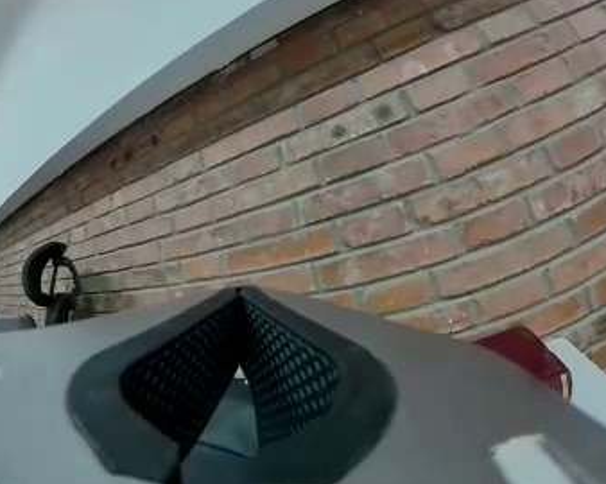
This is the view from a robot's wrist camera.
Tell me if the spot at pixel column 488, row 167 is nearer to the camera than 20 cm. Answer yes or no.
No
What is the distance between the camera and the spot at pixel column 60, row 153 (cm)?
About 56.6 cm
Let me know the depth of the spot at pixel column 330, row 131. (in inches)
About 18.1 in
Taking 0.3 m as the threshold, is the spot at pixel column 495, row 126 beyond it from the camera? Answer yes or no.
Yes
